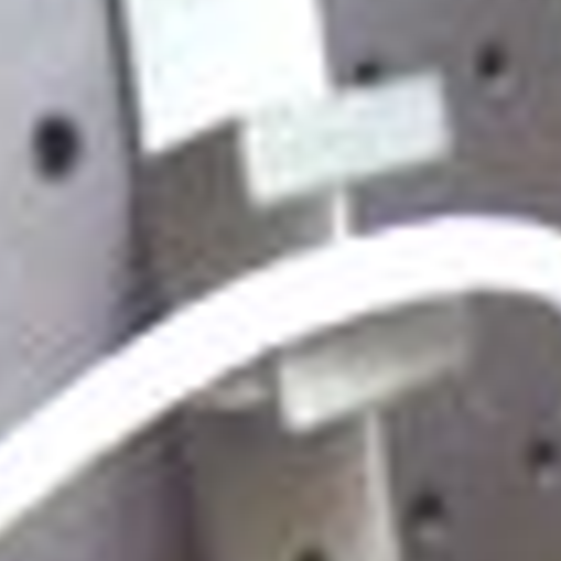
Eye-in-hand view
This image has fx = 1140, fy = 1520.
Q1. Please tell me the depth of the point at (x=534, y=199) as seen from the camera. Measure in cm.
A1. approx. 18.3 cm

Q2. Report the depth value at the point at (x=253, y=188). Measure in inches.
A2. approx. 4.9 in

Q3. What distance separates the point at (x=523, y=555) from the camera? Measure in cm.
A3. approx. 17.9 cm

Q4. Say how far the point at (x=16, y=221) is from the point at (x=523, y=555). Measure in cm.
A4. approx. 9.2 cm

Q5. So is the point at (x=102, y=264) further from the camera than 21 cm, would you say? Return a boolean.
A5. false

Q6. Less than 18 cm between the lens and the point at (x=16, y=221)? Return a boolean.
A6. true

